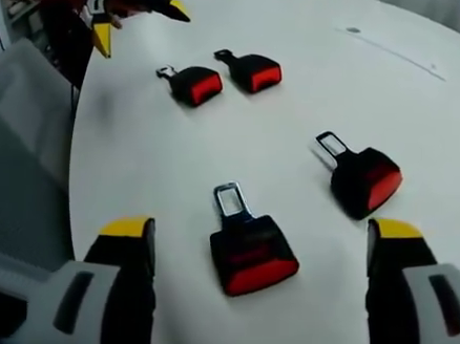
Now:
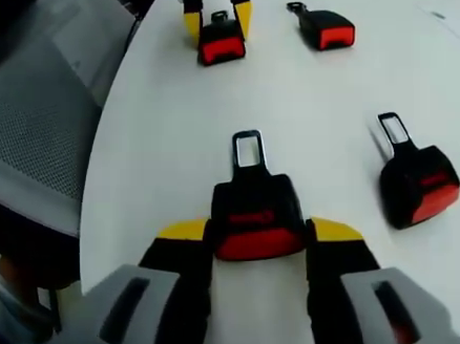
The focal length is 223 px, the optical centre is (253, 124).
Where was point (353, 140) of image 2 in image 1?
[300, 162]
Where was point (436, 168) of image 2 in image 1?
[376, 163]
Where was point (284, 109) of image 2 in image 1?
[234, 152]
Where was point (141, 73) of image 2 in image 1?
[94, 142]
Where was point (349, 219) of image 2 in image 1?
[317, 225]
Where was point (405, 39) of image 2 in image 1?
[326, 62]
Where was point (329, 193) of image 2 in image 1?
[293, 210]
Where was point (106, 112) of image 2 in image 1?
[71, 185]
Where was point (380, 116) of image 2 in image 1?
[318, 138]
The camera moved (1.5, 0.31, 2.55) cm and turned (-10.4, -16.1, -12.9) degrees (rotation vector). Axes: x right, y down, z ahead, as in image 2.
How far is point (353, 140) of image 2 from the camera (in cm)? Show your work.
Match in image 1: (300, 162)
Lens distortion: too large to triangulate
Estimated depth ~ 15.7 cm
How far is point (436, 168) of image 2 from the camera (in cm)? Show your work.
Match in image 1: (376, 163)
Lens distortion: too large to triangulate
Estimated depth ~ 10.1 cm
